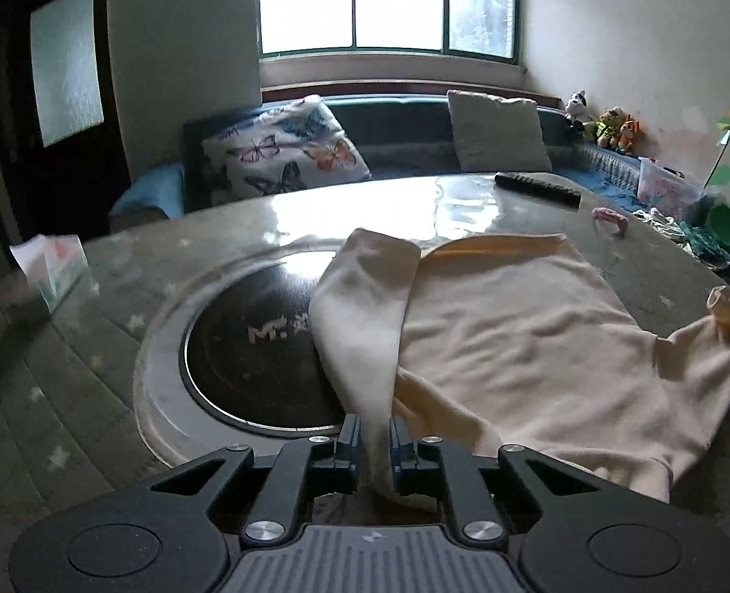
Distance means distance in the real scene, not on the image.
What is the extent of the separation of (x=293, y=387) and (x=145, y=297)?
0.228 metres

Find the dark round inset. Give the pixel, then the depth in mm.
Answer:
[251, 361], 291 mm

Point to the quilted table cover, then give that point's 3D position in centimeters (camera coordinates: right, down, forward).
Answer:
(95,432), at (-21.1, 9.9, 22.1)

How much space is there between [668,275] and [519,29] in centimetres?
312.7

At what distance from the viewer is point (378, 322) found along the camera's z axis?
292 mm

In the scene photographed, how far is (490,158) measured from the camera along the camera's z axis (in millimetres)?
1887

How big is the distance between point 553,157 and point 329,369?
7.663 feet

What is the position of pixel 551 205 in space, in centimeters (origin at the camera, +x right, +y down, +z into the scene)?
(31.7, -16.3, 57.3)

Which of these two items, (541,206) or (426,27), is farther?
(426,27)

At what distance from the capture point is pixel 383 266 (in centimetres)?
35.8

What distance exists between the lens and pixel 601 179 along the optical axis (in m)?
1.841

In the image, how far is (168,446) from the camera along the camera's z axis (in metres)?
0.217

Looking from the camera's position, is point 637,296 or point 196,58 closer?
point 637,296

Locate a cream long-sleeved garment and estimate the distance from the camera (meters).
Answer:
[523,342], 0.287 meters

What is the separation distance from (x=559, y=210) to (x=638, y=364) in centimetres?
37.5

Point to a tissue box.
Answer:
(53, 274)

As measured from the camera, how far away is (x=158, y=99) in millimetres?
1536

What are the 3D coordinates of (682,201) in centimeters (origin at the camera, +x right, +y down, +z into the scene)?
(154.3, -51.9, 129.7)

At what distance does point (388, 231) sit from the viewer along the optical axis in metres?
0.471

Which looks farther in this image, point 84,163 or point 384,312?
point 84,163

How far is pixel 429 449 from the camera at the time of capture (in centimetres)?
10.0
